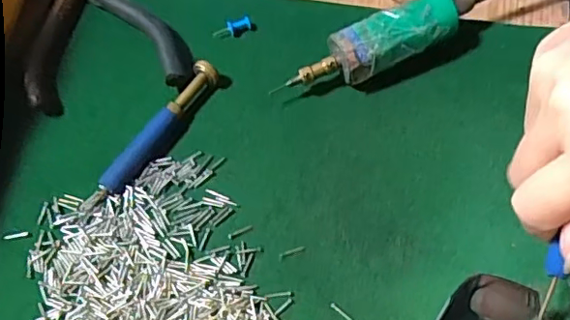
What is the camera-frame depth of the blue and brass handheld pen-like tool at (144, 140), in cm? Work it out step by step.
Edges: (213, 66), (90, 212)
Actual size across the line of sight: about 9.9 cm
Size in the image = sqrt((213 - 90)^2 + (212 - 66)^2) = 191 px
Focal length: about 570 px
Depth = focal length * actual size / size in the image = 570 * 9.9 / 191 = 29.5 cm
